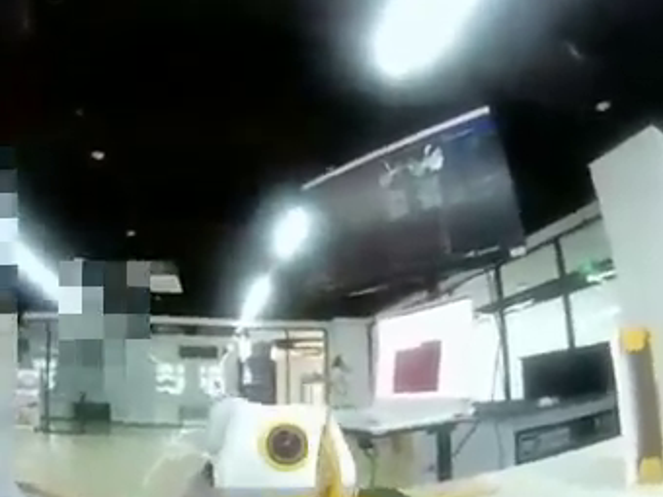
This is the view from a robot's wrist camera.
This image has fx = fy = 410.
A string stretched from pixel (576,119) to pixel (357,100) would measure 1618 mm.
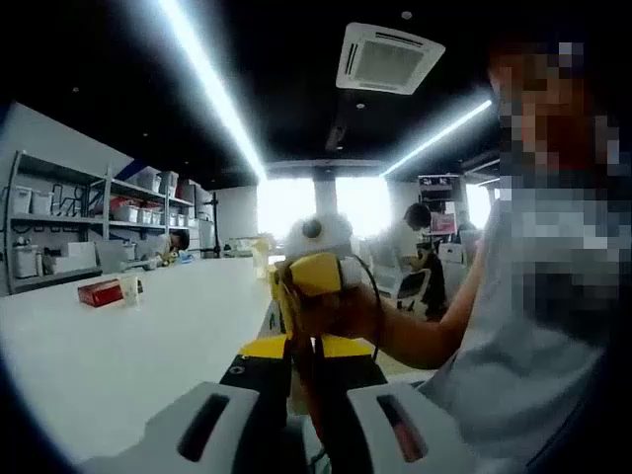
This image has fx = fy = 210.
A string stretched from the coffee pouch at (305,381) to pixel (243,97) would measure 2877 mm.
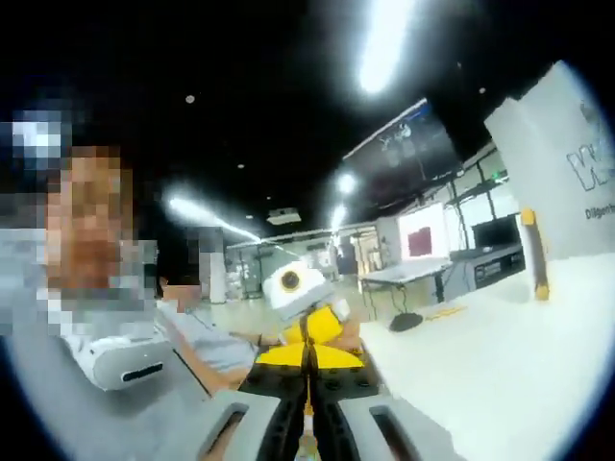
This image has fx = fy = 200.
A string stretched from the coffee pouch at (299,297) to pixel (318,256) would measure 4906 mm.
